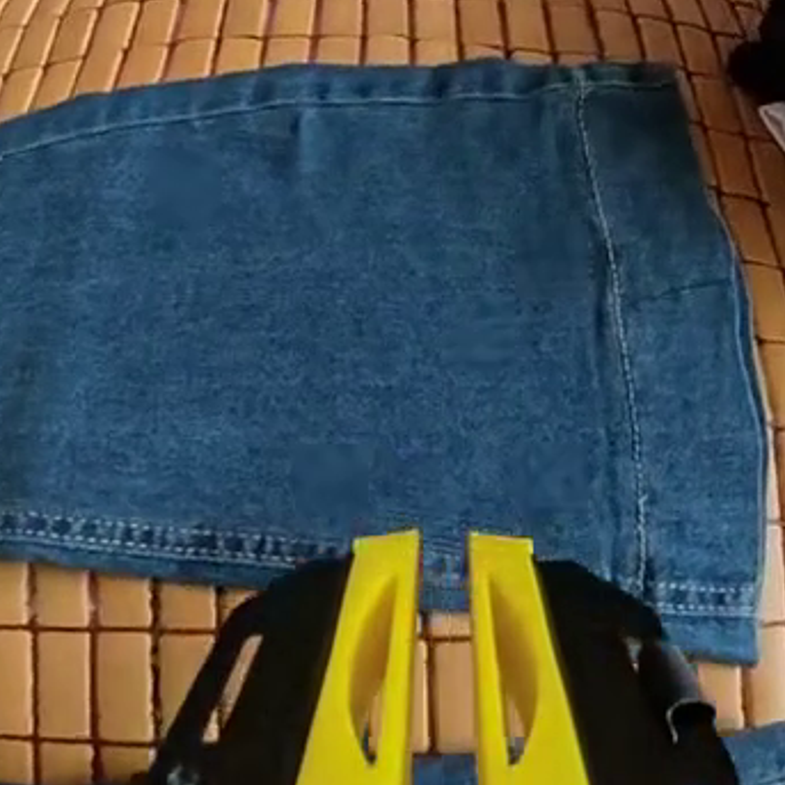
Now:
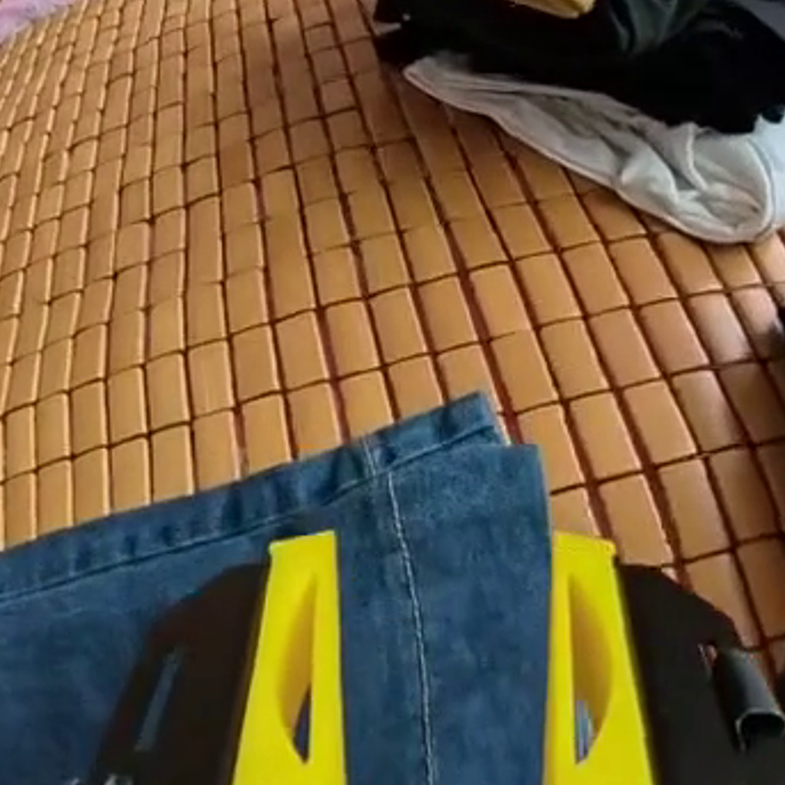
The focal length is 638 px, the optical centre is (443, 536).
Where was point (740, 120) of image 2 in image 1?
out of view
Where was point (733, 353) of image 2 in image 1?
out of view
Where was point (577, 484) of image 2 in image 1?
out of view
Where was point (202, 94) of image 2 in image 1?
out of view
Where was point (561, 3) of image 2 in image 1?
out of view
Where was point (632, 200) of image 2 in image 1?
out of view
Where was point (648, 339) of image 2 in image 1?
out of view
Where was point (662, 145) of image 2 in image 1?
out of view
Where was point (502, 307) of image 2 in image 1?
out of view
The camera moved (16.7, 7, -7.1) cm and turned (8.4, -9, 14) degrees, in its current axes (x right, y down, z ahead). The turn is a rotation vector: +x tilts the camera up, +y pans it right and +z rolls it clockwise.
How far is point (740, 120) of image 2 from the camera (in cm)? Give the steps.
Match in image 1: out of view, so can't triangulate
Depth: about 25.2 cm
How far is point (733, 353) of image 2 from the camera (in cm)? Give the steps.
Match in image 1: out of view, so can't triangulate
Depth: about 25.4 cm
